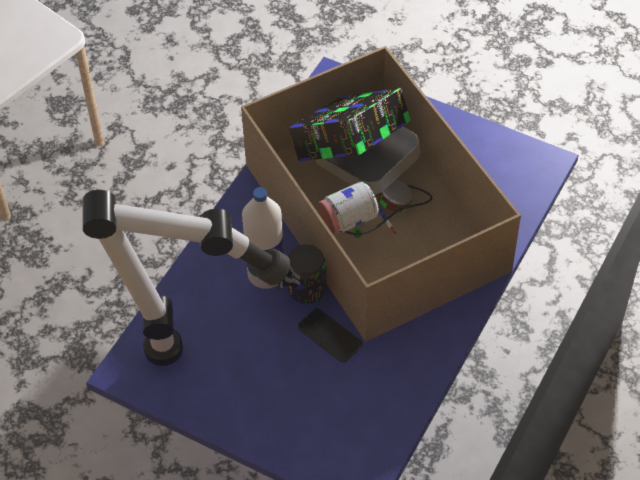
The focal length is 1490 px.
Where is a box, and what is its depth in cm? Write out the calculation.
Position in the image: (349, 125)
Edges: (293, 142), (406, 108)
Apparent size = sqrt((406 - 293)^2 + (142 - 108)^2) = 118 px
Physical size: about 28.8 cm
Distance from the camera = focal length * physical size / apparent size = 1490 * 28.8 / 118 = 363.7 cm
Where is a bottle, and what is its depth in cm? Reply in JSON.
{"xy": [262, 228], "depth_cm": 330.5}
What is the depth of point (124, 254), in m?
3.049
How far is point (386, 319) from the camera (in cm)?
337.5
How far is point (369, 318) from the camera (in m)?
3.331
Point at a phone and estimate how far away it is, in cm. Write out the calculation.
Position in the image: (330, 335)
Edges: (306, 316), (353, 353)
Apparent size = sqrt((353 - 306)^2 + (353 - 316)^2) = 60 px
Physical size: about 14.5 cm
Distance from the camera = focal length * physical size / apparent size = 1490 * 14.5 / 60 = 360.1 cm
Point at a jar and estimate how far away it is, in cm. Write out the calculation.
Position in the image: (308, 273)
Edges: (307, 244), (307, 303)
Apparent size = 303 - 244 = 59 px
Physical size: about 14.2 cm
Distance from the camera = focal length * physical size / apparent size = 1490 * 14.2 / 59 = 358.6 cm
